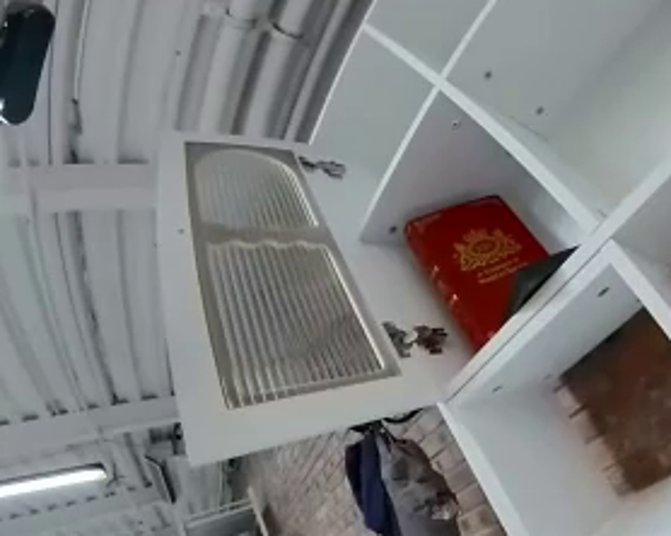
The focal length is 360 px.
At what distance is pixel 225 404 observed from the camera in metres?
0.372

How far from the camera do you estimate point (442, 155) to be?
0.586m

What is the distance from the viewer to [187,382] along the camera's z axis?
0.382m

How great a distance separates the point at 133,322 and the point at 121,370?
53.9 centimetres

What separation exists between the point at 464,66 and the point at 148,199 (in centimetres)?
160.3

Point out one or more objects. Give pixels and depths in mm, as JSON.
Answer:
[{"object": "book", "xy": [474, 259], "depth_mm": 547}]

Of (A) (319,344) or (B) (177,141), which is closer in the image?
(A) (319,344)

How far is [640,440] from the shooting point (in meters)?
0.422

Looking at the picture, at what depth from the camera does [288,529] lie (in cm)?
213.7

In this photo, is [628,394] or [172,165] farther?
[172,165]

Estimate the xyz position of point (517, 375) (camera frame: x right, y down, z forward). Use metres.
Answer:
(0.235, 0.132, 0.421)

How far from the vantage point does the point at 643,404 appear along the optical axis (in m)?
0.432

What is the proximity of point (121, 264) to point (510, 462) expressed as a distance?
7.113ft

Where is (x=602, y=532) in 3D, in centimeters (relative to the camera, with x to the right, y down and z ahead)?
(32.4, 31.8, 28.9)

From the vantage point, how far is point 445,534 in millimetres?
518

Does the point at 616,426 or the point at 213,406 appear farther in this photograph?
the point at 616,426

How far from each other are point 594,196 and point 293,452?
6.624 ft

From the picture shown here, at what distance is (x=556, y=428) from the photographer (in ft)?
1.497
